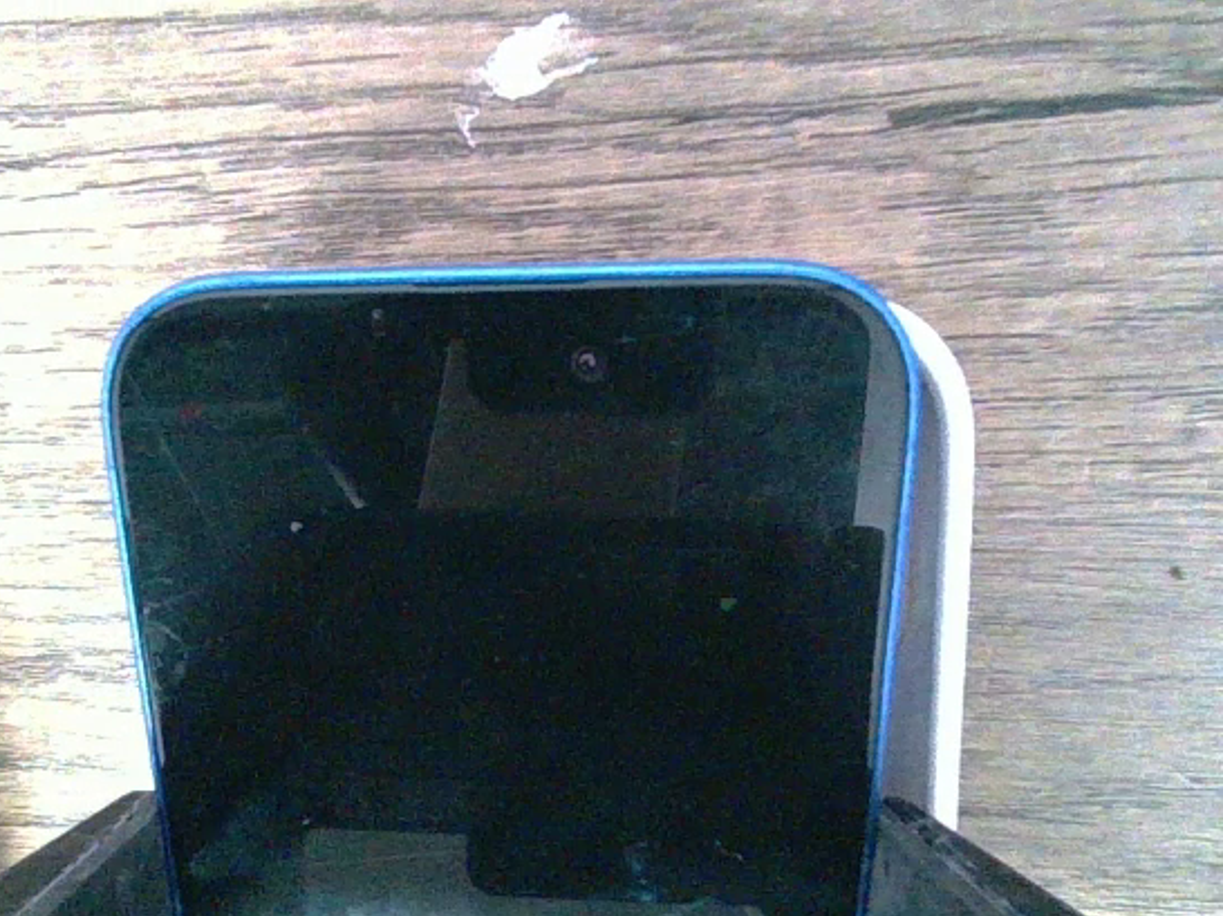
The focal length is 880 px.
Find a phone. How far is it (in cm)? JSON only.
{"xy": [514, 558], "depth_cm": 8.1}
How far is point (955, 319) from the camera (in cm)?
9.0
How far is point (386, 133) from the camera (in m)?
0.095
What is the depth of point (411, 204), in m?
0.097
